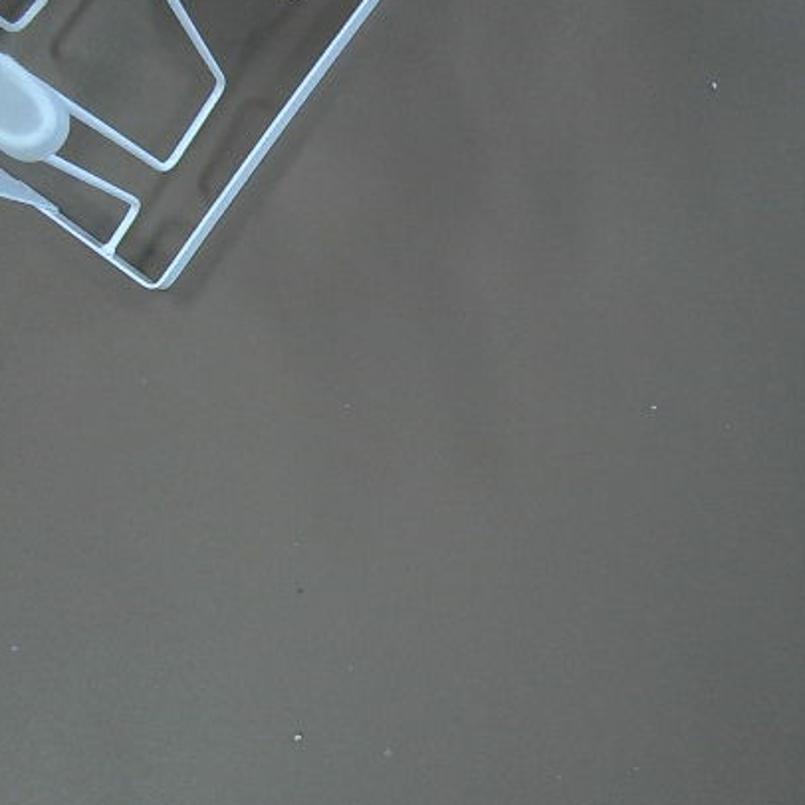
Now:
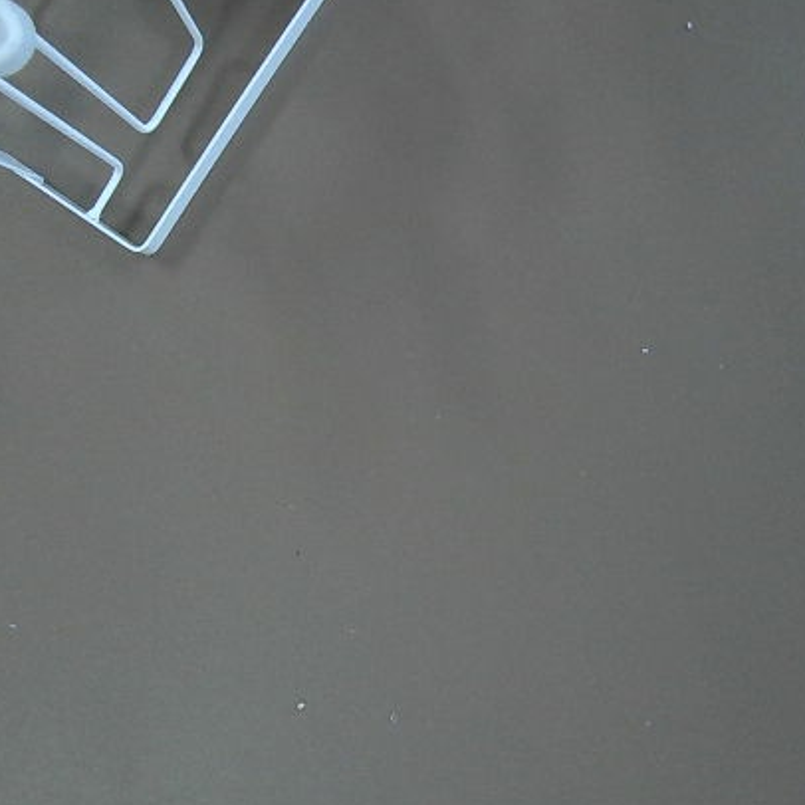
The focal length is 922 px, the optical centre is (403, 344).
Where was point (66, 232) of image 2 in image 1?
[80, 264]
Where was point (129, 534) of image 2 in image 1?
[134, 568]
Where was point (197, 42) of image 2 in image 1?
[218, 82]
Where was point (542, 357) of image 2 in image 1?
[551, 411]
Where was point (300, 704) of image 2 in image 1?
[297, 736]
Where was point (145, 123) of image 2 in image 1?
[163, 162]
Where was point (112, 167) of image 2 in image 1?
[128, 204]
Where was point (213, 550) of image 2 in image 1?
[217, 587]
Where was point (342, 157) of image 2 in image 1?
[359, 202]
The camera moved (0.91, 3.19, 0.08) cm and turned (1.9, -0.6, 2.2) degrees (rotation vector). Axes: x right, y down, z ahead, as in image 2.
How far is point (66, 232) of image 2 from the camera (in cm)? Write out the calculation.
Same point in image 1: (80, 264)
Lens distortion: small
Corrected for the turn = (80, 264) rotated by (-1.9, 0.6, -2.2) degrees = (89, 307)
Shift in y = 307 - 232 = 75 px
Pixels from centre = 307 - 344 = -37 px
Depth = (focal length * move down - pixels from centre * move ahead) / shift = (922 * 3.19 - (-37) * 0.08) / 75 = (2941.18 - (-2.96)) / 75 = 2944.14 / 75 = 39.3 cm
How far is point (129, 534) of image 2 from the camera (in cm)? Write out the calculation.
Same point in image 1: (134, 568)
Lens distortion: small
Corrected for the turn = (134, 568) rotated by (-1.9, 0.6, -2.2) degrees = (152, 610)
Shift in y = 610 - 534 = 76 px
Pixels from centre = 610 - 344 = 266 px
Depth = (focal length * move down - pixels from centre * move ahead) / shift = (922 * 3.19 - 266 * 0.08) / 76 = (2941.18 - 21.28) / 76 = 2919.9 / 76 = 38.4 cm
